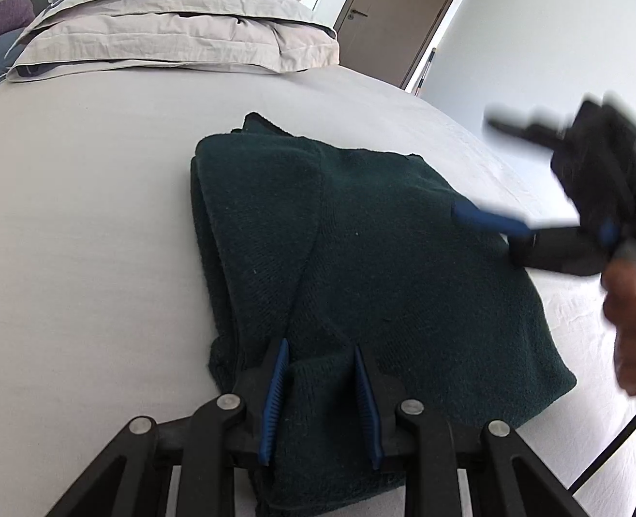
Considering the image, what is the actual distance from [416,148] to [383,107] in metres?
0.245

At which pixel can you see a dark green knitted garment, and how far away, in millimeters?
(366, 248), 165 millimeters

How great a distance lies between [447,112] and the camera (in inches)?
85.95

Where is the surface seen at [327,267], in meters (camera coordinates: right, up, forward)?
(0.005, -0.005, 0.147)

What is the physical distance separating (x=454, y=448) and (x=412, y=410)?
0.017m

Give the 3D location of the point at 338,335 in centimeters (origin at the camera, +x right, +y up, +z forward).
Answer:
(0.9, -3.3, 12.3)

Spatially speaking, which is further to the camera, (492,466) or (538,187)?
(538,187)

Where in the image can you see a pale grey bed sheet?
[76, 228]

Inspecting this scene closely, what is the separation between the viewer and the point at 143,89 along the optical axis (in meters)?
0.316

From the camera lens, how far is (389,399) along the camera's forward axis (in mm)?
81

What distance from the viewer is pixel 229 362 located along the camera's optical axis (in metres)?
0.118

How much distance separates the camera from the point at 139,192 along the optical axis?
175 mm

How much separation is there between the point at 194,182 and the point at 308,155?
84 mm

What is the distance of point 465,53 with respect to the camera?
1.925m

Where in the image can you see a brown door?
[395,6]

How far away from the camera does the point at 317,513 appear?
0.080m

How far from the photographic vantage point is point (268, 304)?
0.127 metres

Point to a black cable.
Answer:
(635, 422)

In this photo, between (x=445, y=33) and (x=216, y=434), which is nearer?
(x=216, y=434)

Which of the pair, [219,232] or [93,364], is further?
[219,232]

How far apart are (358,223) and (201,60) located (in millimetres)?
493
